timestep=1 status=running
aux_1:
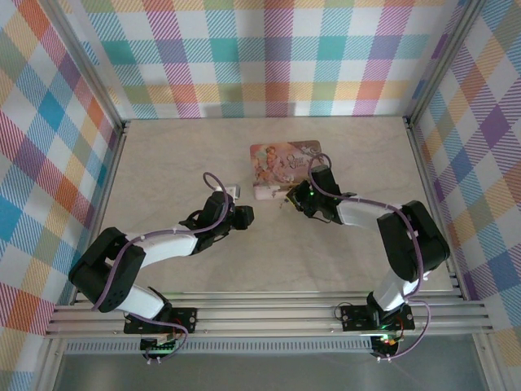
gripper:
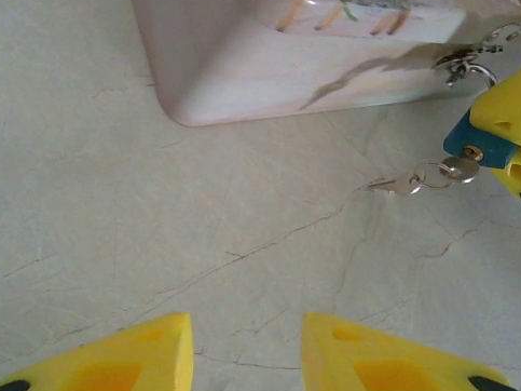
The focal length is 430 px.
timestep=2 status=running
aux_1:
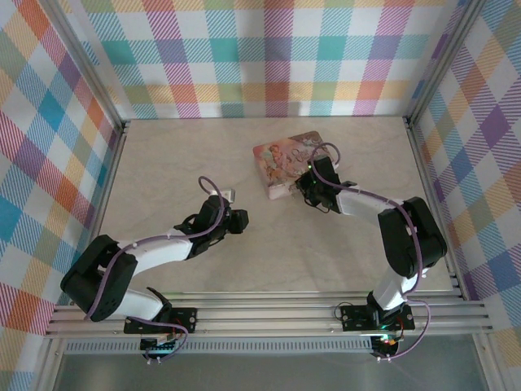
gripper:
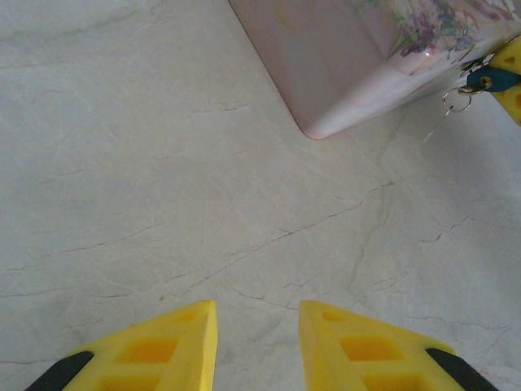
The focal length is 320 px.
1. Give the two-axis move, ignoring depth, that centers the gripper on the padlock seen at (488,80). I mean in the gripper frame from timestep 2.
Right: 140 mm, up: 52 mm.
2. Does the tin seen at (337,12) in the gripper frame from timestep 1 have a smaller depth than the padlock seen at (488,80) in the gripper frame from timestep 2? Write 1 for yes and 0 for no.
1
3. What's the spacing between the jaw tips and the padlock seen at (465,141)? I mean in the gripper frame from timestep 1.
131 mm.
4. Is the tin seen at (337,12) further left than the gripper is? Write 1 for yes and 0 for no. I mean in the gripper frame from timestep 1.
0
